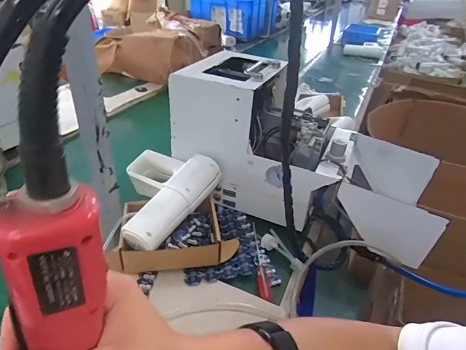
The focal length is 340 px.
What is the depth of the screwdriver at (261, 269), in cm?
60.7
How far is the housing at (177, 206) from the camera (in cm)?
62.4
